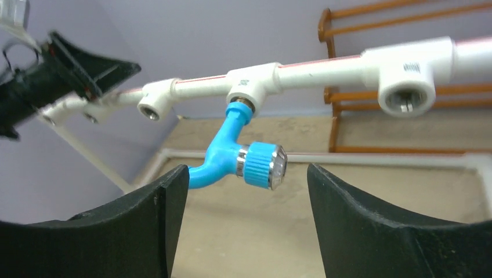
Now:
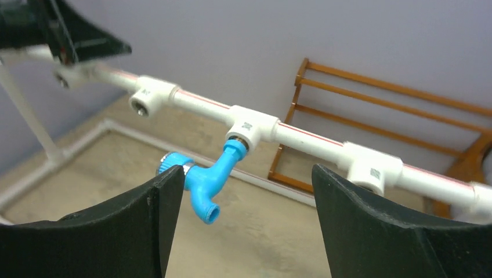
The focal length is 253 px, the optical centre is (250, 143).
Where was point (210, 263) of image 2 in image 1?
[289, 261]
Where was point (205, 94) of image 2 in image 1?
hidden
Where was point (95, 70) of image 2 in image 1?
[112, 97]
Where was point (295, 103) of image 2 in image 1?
hidden
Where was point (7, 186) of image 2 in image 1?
hidden
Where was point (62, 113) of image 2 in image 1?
[130, 156]
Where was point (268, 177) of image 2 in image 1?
[330, 151]
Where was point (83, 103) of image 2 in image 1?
[144, 142]
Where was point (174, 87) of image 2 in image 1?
[172, 80]
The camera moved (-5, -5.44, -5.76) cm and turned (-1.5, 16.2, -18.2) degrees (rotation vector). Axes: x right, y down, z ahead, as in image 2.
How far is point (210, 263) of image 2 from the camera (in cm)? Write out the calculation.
Same point in image 1: (289, 261)
Lens distortion: small
Without the rotation = (289, 261) rotated by (1.5, -16.2, 18.2) degrees = (180, 250)
Parallax in x = 180 - 210 = -30 px
Pixels from centre = 180 - 250 = -70 px
Depth = (focal length * move right - pixels from centre * move ahead) / parallax = (253 * (-5) - (-70) * (-5.76)) / (-30) = (-1265 - 403.2) / (-30) = -1668.2 / (-30) = 55.6 cm
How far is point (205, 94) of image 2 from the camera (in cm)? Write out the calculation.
Same point in image 1: hidden, so can't triangulate
Depth ~ 88.1 cm
